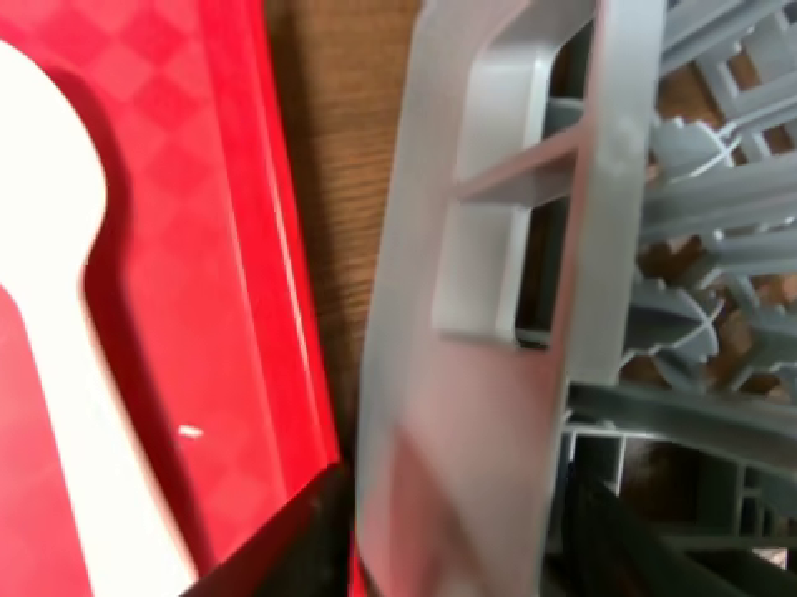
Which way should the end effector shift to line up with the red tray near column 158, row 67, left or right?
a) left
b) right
a
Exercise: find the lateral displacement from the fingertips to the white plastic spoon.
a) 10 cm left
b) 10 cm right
a
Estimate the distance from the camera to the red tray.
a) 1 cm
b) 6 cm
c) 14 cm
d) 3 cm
c
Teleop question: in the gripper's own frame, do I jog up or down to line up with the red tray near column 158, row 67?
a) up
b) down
a
